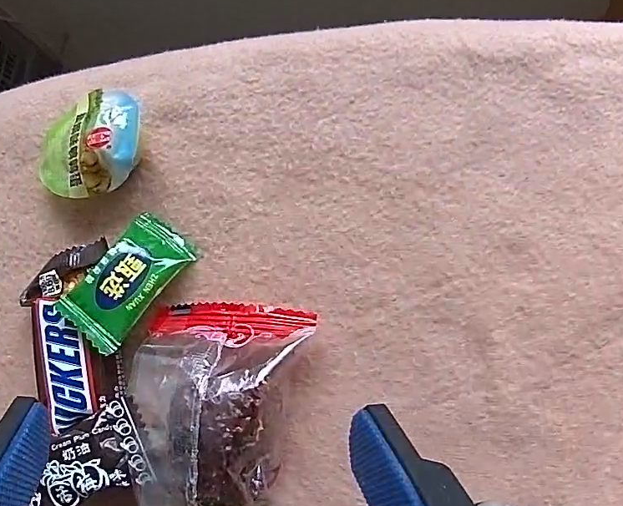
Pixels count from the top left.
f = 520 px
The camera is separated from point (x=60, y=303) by 14.9 centimetres.
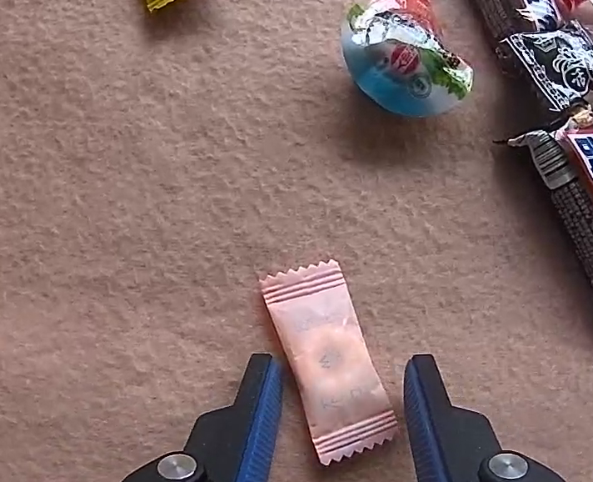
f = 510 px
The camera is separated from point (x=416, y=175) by 14.5 centimetres.
